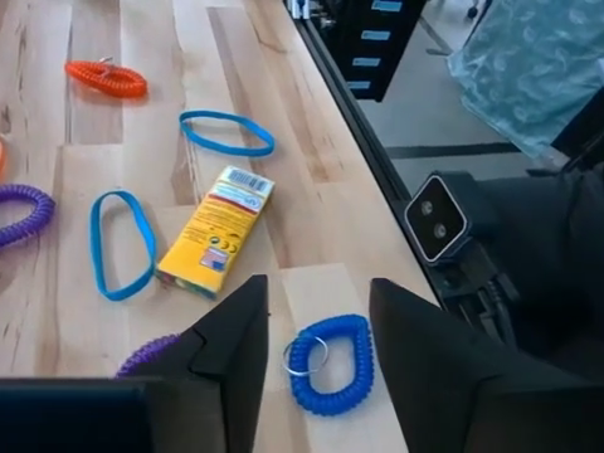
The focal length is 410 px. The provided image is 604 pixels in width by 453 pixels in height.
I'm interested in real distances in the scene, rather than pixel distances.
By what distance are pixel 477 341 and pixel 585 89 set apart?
83.73 inches

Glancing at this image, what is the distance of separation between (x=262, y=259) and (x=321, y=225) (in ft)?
0.167

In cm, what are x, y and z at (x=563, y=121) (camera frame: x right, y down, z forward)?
(117.9, -47.6, 189.0)

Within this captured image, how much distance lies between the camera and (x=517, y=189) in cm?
64.5

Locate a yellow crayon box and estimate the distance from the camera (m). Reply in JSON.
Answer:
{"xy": [213, 232], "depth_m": 0.240}

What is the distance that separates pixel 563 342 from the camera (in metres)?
0.582

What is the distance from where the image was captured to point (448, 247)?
0.247m

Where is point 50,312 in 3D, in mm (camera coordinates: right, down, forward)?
(-131, 45, 204)

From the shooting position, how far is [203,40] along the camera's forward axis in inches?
15.54

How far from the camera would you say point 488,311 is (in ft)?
0.780

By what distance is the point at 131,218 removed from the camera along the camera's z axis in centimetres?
25.0

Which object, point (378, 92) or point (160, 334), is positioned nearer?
point (160, 334)

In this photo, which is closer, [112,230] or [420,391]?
[420,391]

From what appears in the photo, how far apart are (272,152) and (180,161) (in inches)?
2.75

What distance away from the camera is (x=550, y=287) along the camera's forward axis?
0.577 meters

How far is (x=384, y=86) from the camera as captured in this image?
0.699 metres

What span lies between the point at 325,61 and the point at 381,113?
1609mm

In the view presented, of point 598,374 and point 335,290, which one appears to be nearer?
point 335,290
